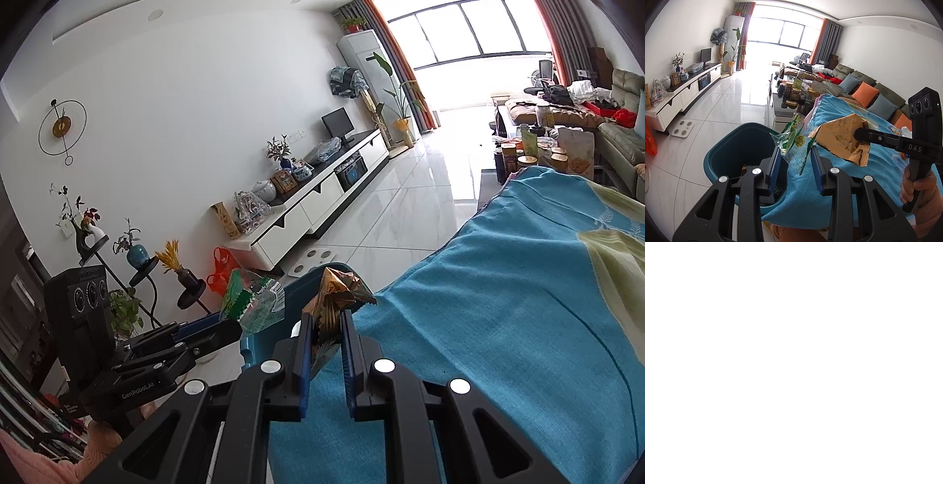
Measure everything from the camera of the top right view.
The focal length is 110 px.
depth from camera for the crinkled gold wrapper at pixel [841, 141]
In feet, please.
Close to 0.5 ft.
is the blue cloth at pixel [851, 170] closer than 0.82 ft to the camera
yep
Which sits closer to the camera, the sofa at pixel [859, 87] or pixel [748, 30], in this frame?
the sofa at pixel [859, 87]
